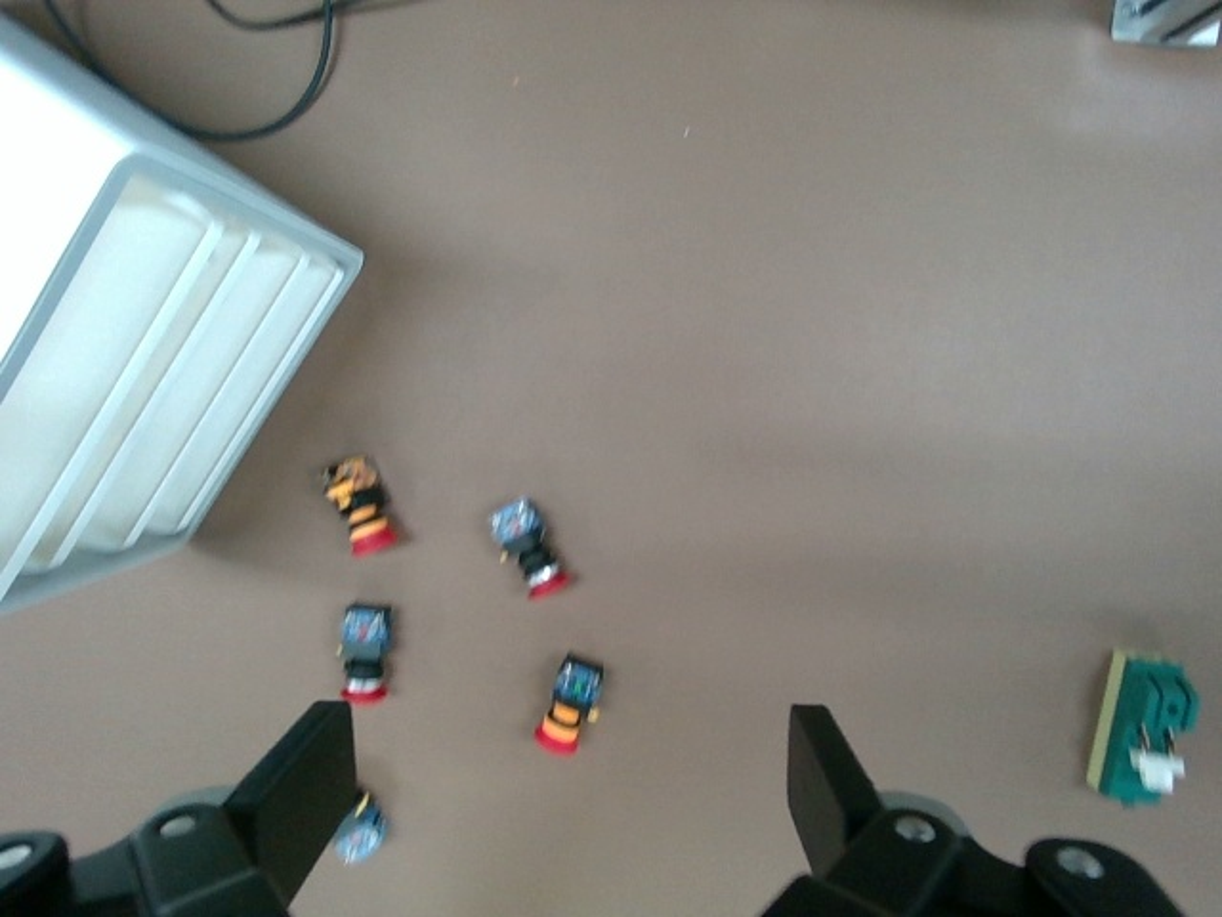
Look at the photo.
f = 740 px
The real-world length of the green block @ column 1152, row 705 comes to approximately thirteen centimetres.
